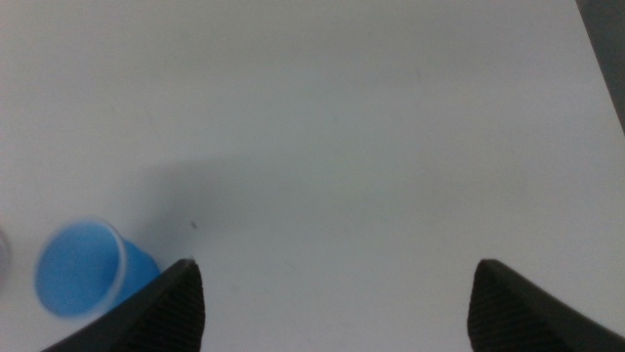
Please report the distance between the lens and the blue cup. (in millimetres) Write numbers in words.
Three hundred fifty millimetres

